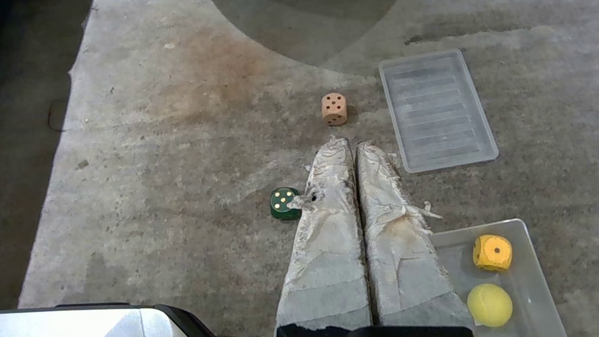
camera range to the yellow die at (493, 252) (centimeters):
57.6
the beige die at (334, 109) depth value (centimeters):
73.4
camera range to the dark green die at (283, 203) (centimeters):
66.6
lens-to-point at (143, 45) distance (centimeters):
93.9
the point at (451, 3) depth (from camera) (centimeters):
87.0
